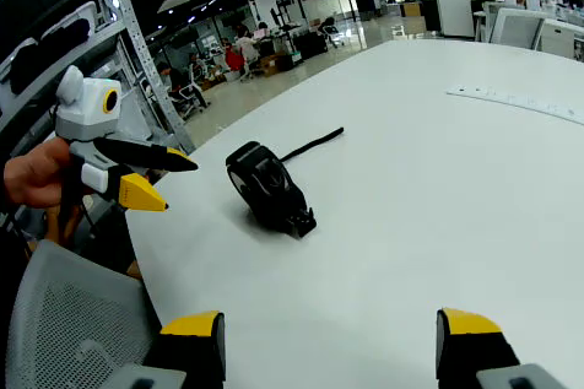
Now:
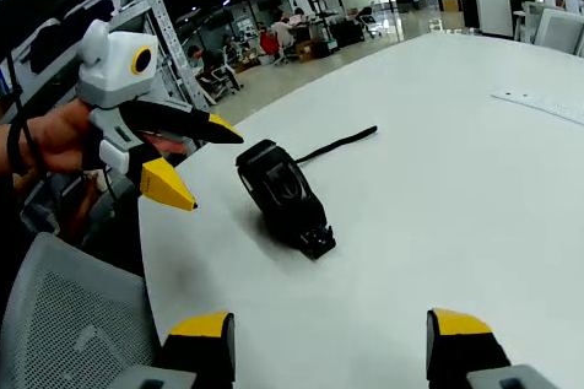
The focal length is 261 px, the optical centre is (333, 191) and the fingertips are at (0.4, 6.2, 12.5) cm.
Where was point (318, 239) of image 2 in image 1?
[301, 220]
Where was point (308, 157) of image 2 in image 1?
[284, 159]
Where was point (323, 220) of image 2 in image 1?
[303, 205]
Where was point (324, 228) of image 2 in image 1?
[305, 212]
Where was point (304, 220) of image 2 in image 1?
[288, 208]
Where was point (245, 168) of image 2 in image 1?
[235, 166]
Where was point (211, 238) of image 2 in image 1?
[202, 232]
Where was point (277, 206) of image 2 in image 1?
[266, 195]
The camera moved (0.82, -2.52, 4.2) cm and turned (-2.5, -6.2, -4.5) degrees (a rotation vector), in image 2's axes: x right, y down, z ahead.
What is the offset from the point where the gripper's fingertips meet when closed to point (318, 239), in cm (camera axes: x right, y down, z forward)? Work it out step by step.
Match in image 1: (301, 220)
Lens distortion: small
Without the rotation = (301, 220) rotated by (2.5, 6.2, 4.5) degrees = (328, 207)
Parallax in y = 207 − 239 = -32 px
Pixels from centre = 207 − 191 = 16 px
Depth = (focal length × move down − pixels from centre × move ahead) ÷ parallax = (261 × (-2.52) − 16 × 4.2) ÷ (-32) = (-657.72 − 67.2) ÷ (-32) = -724.92 ÷ (-32) = 22.7 cm
Right of the camera = (x − centre x) × depth ÷ focal length = (318 − 333) × 22.7 ÷ 261 = -1.3 cm
Down from the camera = (y − centre y) × depth ÷ focal length = (239 − 191) × 22.7 ÷ 261 = 4.2 cm
From the fingertips = (right, down, depth) − fingertips = (-1.3, 4.2, 22.7) − (0.4, 6.2, 12.5) = (-1.7, -2.0, 10.2) cm
Is that point where the fingertips would close? no
